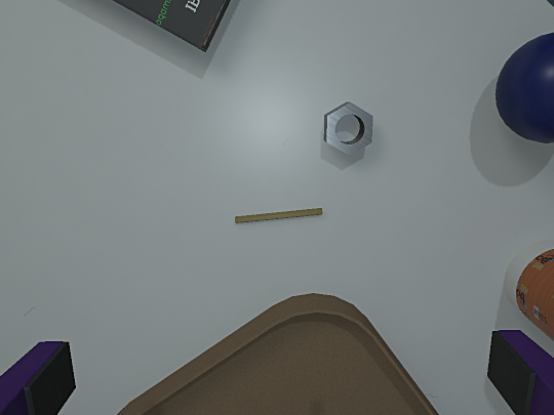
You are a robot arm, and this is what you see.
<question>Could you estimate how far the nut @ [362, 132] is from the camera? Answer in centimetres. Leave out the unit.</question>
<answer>25.1</answer>
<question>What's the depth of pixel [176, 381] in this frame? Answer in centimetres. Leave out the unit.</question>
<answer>28.3</answer>
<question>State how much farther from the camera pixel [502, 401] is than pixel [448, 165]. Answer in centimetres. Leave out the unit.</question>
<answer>4.4</answer>
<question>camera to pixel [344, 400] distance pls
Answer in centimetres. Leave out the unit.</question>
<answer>30.4</answer>
